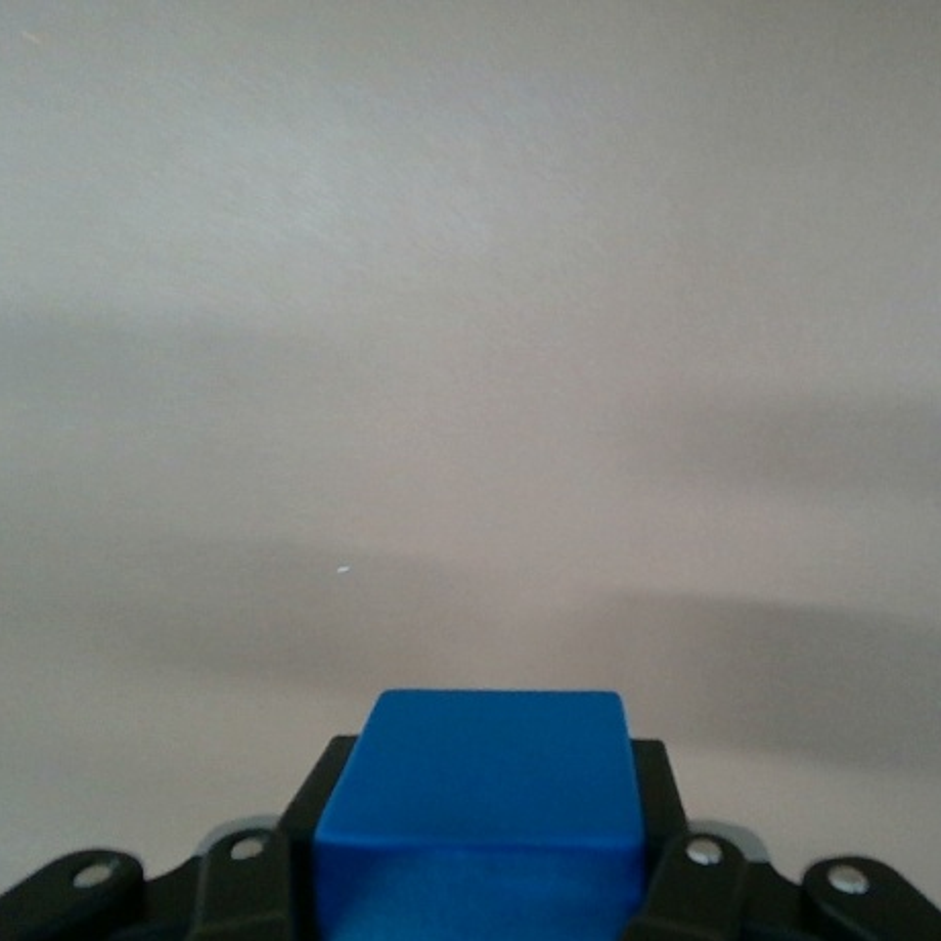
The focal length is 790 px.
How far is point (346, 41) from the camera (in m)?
0.255
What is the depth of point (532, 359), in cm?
27.0
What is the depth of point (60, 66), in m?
0.268
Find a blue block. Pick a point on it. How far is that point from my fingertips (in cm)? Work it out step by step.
Where the fingertips would meet: pixel (503, 782), depth: about 16.4 cm
Blue block: pixel (479, 839), depth: about 11.5 cm
Ahead = object depth - fingertip depth = 11.5 - 16.4 = -4.9 cm
Right of the fingertips: about 0.0 cm
Down from the fingertips: about -0.9 cm
Straight-line distance = sqrt(ahead^2 + right^2 + down^2) = sqrt((-4.9)^2 + 0.0^2 + (-0.9)^2) = 5.0 cm
